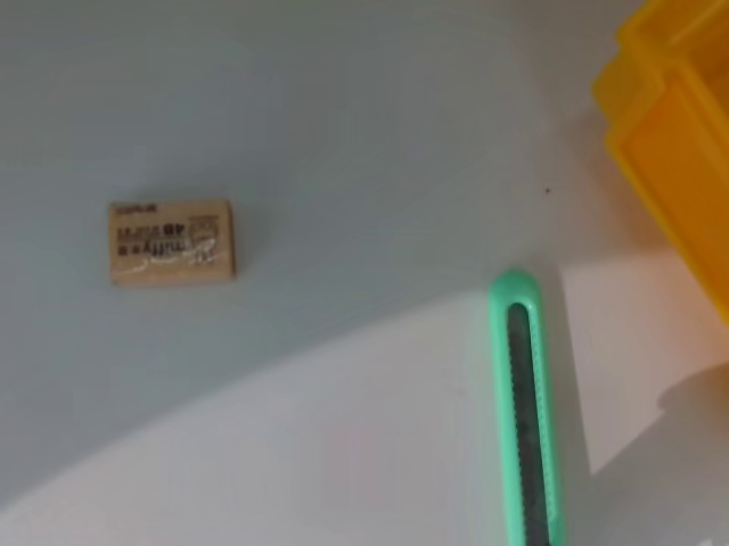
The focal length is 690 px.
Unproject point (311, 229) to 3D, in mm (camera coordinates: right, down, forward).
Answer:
(-18, -13, 200)

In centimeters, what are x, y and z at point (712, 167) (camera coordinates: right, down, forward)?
(7.4, -2.3, 15.2)

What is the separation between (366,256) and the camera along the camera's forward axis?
0.200 metres

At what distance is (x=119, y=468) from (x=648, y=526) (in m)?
0.145

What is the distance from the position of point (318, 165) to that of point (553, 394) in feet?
0.311

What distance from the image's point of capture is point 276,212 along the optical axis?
20.0cm

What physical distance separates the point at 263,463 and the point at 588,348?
3.82 inches

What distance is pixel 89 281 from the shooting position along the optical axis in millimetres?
193

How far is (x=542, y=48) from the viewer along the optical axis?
215 mm

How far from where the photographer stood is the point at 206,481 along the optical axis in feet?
0.611

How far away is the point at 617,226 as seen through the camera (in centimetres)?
20.6

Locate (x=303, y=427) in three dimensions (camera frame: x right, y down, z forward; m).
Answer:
(-0.019, 0.042, 0.190)

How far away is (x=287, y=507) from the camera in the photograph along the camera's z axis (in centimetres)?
18.7

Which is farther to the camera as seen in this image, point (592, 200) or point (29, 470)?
point (592, 200)

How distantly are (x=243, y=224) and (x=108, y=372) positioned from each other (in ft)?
0.179

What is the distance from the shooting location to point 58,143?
19.9 centimetres

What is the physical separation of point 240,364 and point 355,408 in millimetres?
34

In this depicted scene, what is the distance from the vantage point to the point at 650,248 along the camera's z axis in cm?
20.6

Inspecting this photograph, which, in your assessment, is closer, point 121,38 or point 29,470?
point 29,470

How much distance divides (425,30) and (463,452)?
0.127 m

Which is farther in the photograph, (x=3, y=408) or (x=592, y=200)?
(x=592, y=200)
